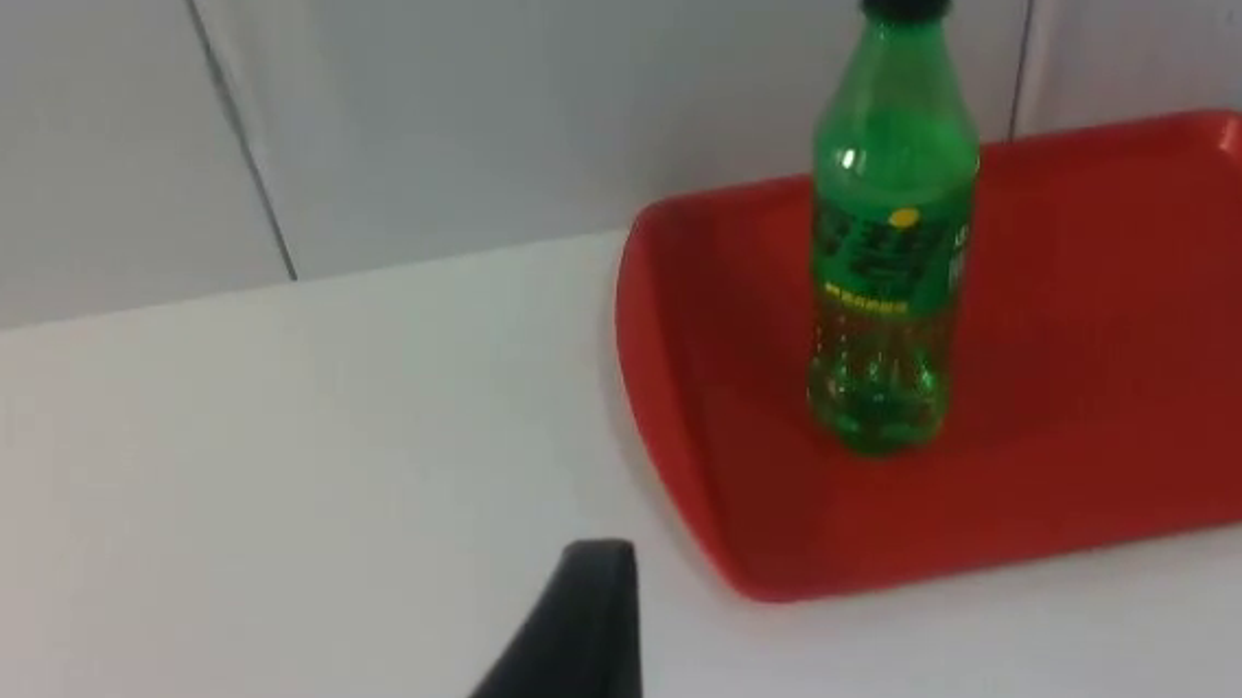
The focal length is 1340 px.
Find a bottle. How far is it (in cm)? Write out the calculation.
Position in the image: (895, 134)
Edge pixels: (815, 196), (972, 201)
Size in pixels = sqrt((972 - 815)^2 + (201 - 196)^2) = 157 px
Physical size ≈ 5.9 cm
Depth = focal length * physical size / size in pixels = 1340 * 5.9 / 157 = 50.4 cm
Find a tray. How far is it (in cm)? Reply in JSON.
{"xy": [1157, 379], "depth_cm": 62.3}
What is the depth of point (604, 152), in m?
0.68
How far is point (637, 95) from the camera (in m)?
0.66
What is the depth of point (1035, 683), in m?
0.52
